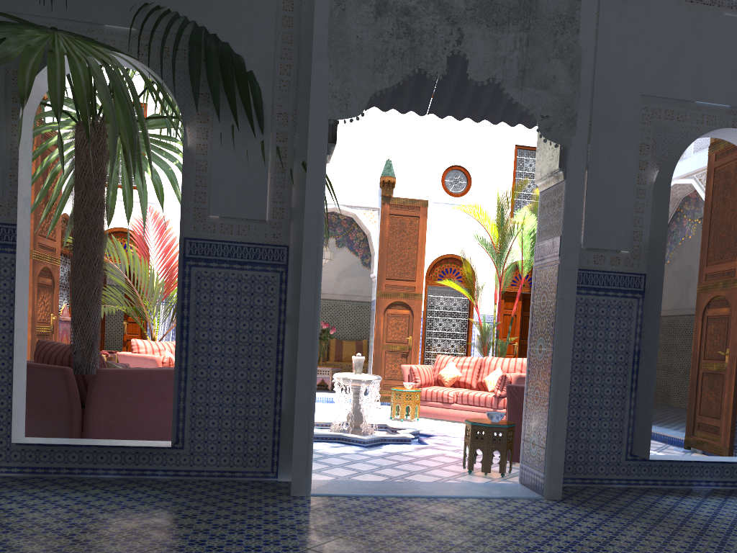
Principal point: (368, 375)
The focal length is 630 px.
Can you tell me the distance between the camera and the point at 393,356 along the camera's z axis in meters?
7.71

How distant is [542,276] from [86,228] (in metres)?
2.23

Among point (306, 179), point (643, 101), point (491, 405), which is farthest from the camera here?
point (491, 405)

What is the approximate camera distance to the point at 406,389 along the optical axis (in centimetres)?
625

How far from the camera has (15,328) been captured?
2.64m

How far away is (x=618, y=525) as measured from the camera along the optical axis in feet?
8.33

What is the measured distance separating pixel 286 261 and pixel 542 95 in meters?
1.36

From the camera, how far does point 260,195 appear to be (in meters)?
2.89

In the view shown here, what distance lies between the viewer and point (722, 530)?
2547mm

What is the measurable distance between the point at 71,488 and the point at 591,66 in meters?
2.92

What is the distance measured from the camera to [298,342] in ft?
8.81

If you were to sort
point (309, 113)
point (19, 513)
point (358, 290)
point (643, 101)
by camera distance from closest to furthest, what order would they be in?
point (19, 513) < point (309, 113) < point (643, 101) < point (358, 290)

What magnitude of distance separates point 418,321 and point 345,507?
5321mm

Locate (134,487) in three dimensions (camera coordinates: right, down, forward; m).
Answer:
(-1.01, 0.48, 2.72)

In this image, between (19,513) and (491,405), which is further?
(491,405)

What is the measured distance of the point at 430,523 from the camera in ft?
7.94

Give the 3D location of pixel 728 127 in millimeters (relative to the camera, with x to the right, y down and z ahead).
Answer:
(1857, -1283, 3257)

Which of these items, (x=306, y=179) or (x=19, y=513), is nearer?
(x=19, y=513)

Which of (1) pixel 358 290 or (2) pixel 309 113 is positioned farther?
(1) pixel 358 290

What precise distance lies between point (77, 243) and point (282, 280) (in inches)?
42.6

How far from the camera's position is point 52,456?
282cm

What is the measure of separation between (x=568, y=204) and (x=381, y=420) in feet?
12.2

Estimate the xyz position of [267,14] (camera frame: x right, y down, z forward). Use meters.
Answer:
(-0.46, -1.64, 2.85)
